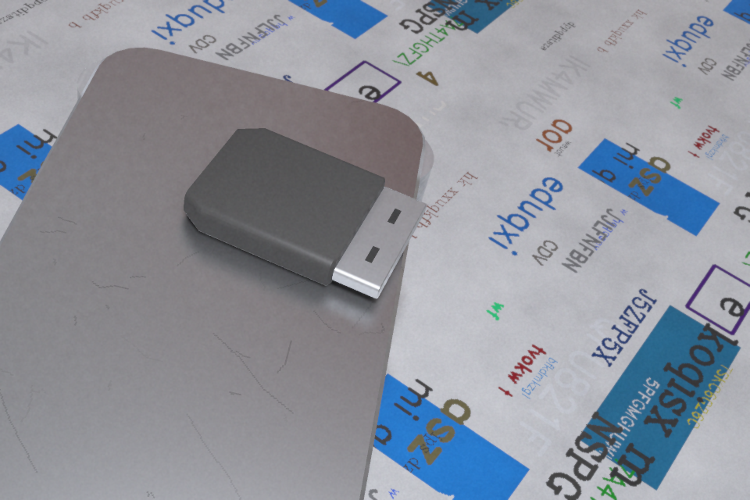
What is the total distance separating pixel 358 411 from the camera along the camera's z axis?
0.240 meters

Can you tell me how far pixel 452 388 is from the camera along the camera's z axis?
1.513ft

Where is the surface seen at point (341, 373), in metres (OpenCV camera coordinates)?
(-0.007, 0.028, 0.247)

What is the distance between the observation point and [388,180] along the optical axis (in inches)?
11.55

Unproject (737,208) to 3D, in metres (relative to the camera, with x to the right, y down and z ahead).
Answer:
(0.190, -0.022, 0.579)

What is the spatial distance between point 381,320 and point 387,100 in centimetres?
33.9

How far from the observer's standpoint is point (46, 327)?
0.787ft

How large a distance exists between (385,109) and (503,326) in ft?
0.654

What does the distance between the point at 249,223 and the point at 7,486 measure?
82 millimetres

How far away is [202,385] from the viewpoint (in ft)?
0.778

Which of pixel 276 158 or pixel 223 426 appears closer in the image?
pixel 223 426

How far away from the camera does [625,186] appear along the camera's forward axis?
573mm

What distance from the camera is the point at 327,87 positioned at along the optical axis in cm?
58.2

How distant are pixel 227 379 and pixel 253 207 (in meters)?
0.046

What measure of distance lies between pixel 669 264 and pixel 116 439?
37.2 centimetres

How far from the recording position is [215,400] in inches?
9.26

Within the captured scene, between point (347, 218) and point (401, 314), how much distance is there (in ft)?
0.720

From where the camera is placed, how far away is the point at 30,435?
221 mm

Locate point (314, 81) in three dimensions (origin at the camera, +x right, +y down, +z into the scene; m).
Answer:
(-0.032, -0.089, 0.584)

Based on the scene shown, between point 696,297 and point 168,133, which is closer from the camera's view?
point 168,133

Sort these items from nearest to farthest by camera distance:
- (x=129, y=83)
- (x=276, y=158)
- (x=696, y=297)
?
(x=276, y=158) → (x=129, y=83) → (x=696, y=297)

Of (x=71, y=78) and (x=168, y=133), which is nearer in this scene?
(x=168, y=133)

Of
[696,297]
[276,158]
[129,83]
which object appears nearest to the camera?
[276,158]
